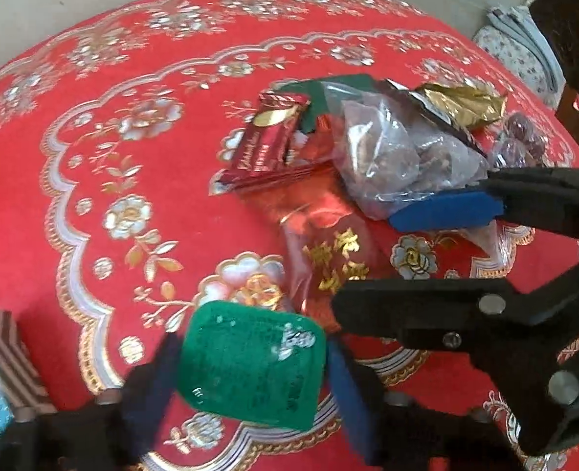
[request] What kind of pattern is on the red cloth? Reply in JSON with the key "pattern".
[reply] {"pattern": "floral"}
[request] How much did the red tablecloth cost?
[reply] I can't tell what the tablecloth cost from a photo.
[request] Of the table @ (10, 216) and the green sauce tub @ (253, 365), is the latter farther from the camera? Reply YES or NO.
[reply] NO
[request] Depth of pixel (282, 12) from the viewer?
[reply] 30.3 centimetres
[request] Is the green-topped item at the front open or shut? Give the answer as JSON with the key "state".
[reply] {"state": "shut"}
